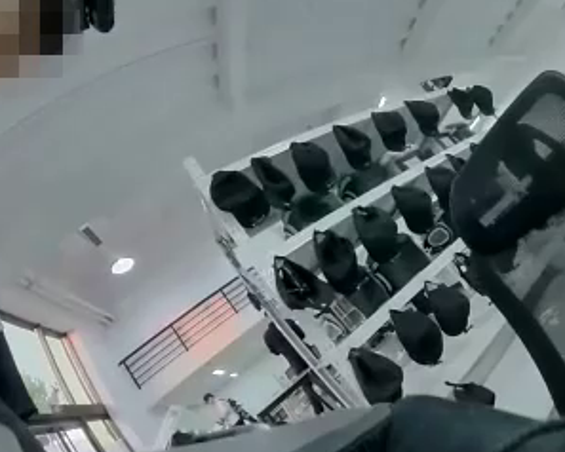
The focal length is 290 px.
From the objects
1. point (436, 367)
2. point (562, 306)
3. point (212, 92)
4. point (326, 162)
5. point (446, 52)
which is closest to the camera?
point (562, 306)

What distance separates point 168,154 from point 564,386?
2.46 meters

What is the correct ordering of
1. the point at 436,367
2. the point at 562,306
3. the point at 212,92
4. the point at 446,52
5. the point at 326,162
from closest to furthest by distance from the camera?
1. the point at 562,306
2. the point at 436,367
3. the point at 326,162
4. the point at 212,92
5. the point at 446,52

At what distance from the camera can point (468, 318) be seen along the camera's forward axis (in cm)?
97.5

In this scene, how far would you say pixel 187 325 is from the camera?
24.053ft

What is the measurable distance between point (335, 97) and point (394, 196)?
1.73m

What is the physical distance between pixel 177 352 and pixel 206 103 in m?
6.52

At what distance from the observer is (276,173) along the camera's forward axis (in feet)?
3.94

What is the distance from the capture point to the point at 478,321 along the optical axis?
0.96m

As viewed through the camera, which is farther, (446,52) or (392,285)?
(446,52)

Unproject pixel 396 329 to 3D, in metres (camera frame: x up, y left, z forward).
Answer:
(-0.369, -0.386, 0.917)

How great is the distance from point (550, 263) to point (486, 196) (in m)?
0.17

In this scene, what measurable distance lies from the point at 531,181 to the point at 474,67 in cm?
454.5

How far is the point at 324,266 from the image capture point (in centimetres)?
104.3

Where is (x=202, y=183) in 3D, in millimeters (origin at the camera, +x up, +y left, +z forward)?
(178, 335, 1279)

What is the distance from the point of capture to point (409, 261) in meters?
1.31

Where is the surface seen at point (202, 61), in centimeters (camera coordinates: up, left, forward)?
(111.1, 60.0, 199.6)

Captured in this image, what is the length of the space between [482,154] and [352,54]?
2742 mm

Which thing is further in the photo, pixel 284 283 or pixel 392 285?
pixel 392 285

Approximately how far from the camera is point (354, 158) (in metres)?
1.32

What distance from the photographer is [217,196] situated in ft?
3.87

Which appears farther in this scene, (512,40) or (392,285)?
(512,40)

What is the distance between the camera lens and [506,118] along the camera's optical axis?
339 millimetres
